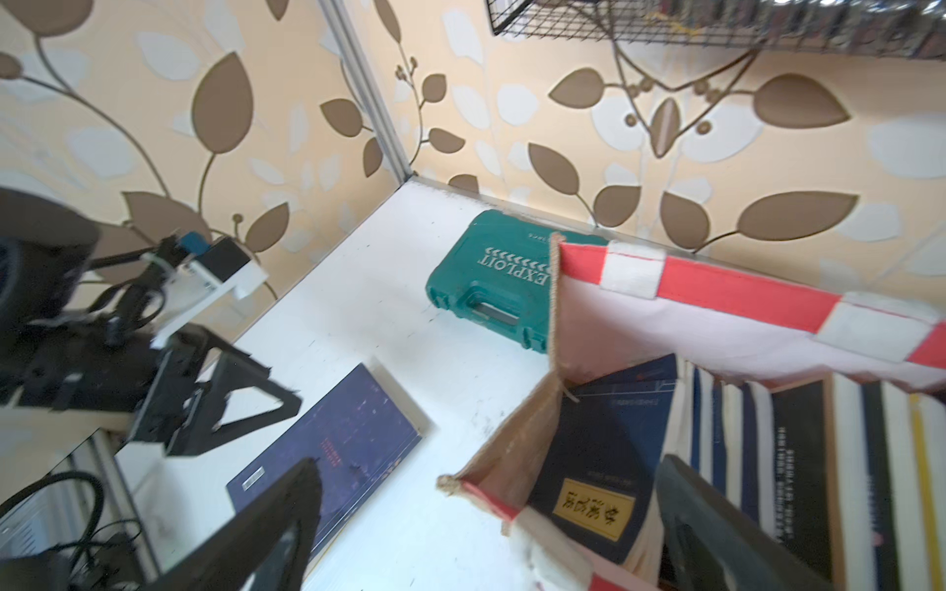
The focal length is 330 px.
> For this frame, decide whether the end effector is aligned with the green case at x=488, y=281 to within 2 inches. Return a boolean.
False
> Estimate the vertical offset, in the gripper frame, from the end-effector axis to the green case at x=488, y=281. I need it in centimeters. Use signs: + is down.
12.7
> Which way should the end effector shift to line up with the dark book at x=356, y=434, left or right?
left
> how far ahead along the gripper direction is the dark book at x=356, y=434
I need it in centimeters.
24.4
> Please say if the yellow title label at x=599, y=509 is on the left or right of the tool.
right
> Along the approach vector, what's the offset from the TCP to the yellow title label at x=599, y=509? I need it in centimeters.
8.5
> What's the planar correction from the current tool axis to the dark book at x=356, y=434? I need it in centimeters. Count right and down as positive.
-16.5, 26.3
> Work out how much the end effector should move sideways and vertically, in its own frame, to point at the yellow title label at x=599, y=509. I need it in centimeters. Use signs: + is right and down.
8.3, 15.0
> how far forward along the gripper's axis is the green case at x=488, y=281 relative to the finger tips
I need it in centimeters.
39.3
